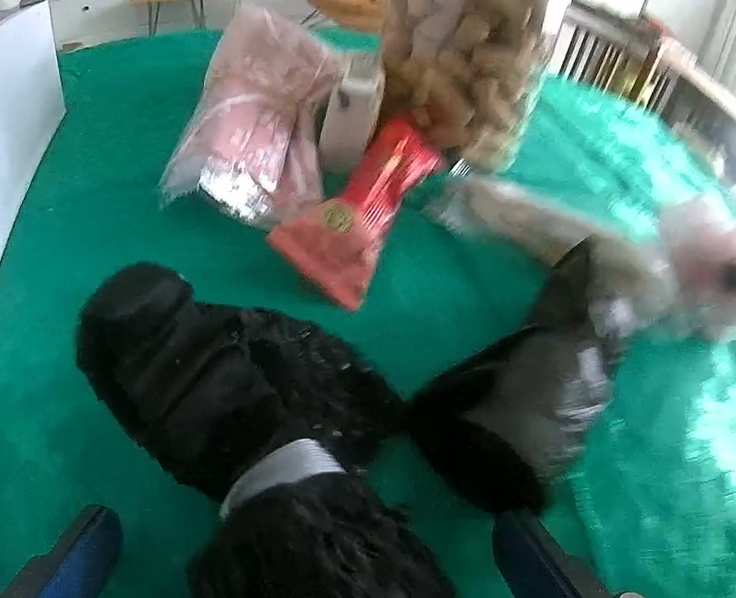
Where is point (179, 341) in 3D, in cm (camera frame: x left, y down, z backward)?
(4.8, 1.0, -10.5)

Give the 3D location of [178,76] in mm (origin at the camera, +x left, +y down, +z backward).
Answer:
(151, -199, -318)

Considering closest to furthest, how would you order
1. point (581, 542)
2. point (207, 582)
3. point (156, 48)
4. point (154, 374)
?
1. point (207, 582)
2. point (154, 374)
3. point (581, 542)
4. point (156, 48)

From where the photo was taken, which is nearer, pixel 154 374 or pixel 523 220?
pixel 154 374

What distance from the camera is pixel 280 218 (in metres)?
0.197

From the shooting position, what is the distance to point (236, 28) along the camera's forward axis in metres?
0.237

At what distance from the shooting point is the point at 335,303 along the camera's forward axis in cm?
17.4

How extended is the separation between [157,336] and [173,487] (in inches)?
1.99

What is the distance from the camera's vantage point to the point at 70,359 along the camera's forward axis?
13.4 cm

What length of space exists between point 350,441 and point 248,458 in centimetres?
3.4

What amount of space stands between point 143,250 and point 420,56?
0.621ft

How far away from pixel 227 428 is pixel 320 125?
0.182m

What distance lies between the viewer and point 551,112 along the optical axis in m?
0.430

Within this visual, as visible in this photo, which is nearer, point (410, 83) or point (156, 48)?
point (410, 83)

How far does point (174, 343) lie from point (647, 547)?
0.181 metres

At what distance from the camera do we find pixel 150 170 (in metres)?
0.217

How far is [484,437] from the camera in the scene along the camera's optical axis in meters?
0.119

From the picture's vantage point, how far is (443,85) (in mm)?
237

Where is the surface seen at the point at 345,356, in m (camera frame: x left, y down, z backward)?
(0.007, 0.018, -0.135)

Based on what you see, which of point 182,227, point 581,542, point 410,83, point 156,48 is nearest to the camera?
point 581,542

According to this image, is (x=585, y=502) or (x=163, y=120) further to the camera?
(x=163, y=120)

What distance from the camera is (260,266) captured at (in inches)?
7.05

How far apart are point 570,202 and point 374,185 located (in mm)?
176
